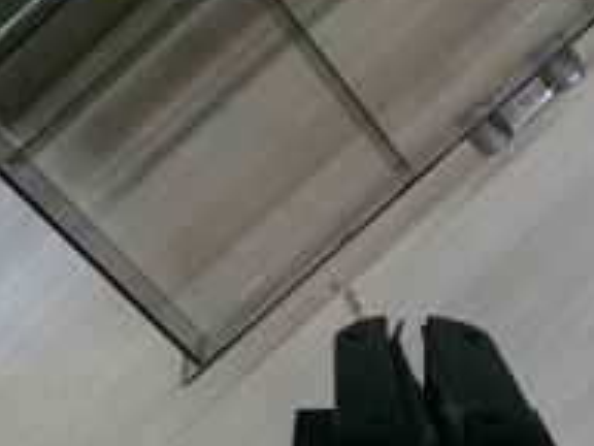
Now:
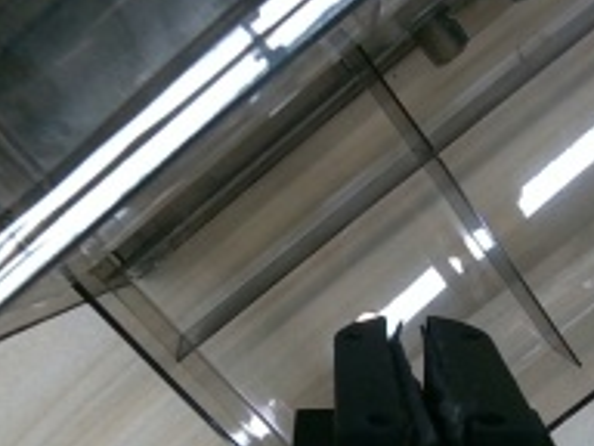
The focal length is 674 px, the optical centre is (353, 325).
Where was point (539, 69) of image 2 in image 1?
out of view
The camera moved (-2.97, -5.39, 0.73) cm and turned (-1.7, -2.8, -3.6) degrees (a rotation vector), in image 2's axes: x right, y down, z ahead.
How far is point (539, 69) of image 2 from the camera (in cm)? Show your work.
Same point in image 1: out of view, so can't triangulate
Estimated depth: about 18.9 cm
